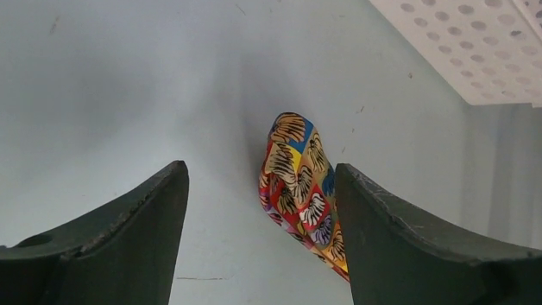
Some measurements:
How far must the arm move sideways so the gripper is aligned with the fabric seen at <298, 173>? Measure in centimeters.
Right: 1.7 cm.
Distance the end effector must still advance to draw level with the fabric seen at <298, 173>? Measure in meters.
~0.007 m.
